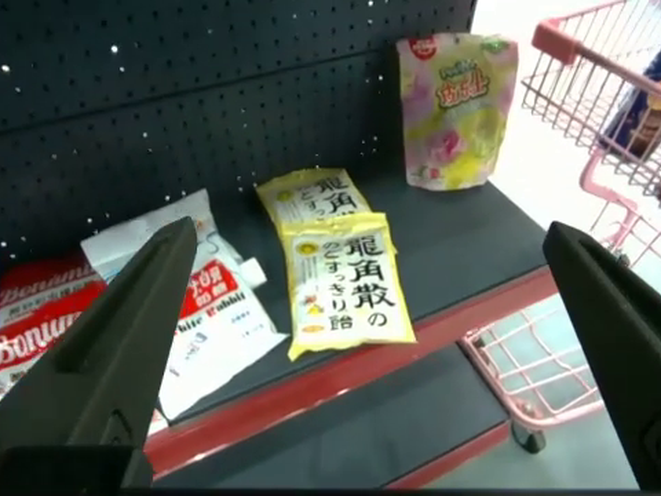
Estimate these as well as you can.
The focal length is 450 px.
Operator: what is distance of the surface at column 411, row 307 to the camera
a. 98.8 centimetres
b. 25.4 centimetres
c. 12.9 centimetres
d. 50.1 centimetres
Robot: d
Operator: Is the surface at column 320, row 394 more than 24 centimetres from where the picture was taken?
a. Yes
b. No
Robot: a
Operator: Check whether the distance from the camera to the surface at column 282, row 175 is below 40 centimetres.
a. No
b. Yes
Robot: a
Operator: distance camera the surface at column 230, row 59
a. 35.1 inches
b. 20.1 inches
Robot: b
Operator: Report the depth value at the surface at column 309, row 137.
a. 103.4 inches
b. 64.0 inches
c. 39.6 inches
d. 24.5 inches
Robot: d
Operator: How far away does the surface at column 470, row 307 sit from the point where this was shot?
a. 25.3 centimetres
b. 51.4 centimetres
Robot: b
